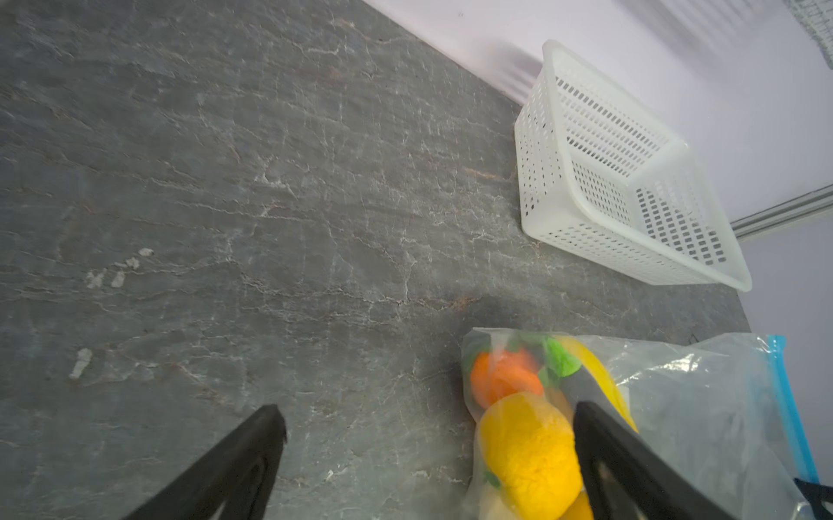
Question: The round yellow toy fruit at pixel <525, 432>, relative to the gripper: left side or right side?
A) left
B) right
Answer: B

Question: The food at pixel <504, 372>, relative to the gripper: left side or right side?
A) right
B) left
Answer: A

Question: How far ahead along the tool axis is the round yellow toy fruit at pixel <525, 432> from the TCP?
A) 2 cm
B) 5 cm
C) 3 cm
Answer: B

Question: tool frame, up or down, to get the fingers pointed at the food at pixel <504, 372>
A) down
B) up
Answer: A

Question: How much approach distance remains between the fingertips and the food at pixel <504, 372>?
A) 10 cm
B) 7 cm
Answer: A

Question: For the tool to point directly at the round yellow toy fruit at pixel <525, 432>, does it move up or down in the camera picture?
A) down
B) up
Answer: A

